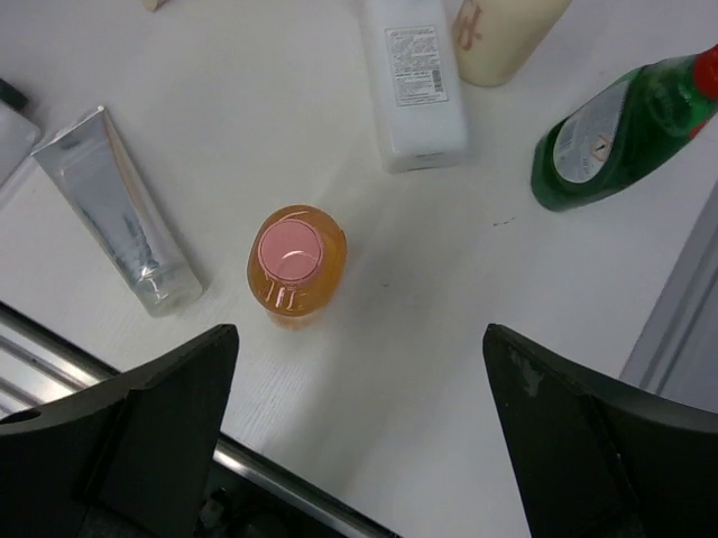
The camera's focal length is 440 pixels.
<question>How far do I need to slide sideways to line up with the upright peach bottle at (296, 266)? Tell me briefly.</question>
<answer>0.029m left.</answer>
<question>The upright peach bottle at (296, 266) — how far ahead of the fingertips along the approach axis? Tell me briefly.</question>
<answer>Still 0.052m.</answer>
